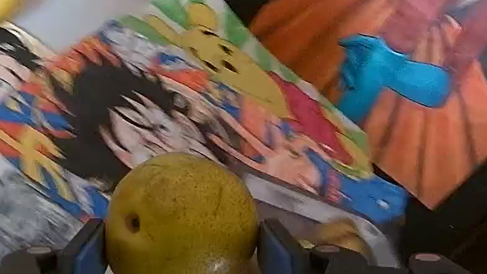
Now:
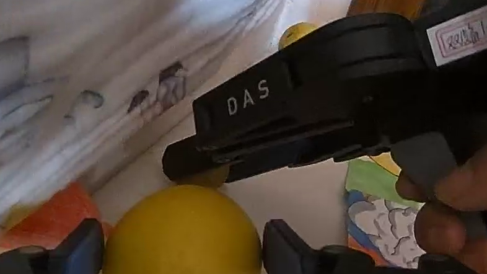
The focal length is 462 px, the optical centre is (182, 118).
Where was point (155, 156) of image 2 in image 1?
out of view
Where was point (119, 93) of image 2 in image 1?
out of view
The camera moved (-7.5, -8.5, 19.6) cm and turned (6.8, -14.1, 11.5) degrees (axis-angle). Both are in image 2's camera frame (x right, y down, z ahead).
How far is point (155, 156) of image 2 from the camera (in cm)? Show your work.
Same point in image 1: out of view, so can't triangulate
Depth ≈ 24.7 cm
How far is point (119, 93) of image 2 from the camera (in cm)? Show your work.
Same point in image 1: out of view, so can't triangulate
Depth ≈ 15.9 cm
